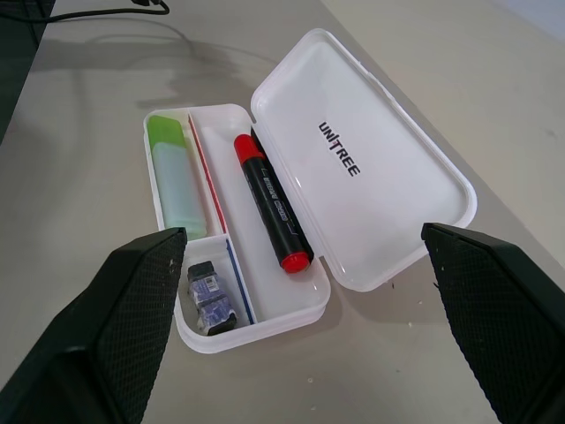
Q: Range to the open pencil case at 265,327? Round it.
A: 0.19 metres
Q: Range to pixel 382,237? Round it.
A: 0.20 metres
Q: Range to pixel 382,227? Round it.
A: 0.20 metres
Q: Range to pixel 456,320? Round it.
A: 0.08 metres
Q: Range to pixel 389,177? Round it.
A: 0.21 metres
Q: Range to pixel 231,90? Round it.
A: 0.35 metres
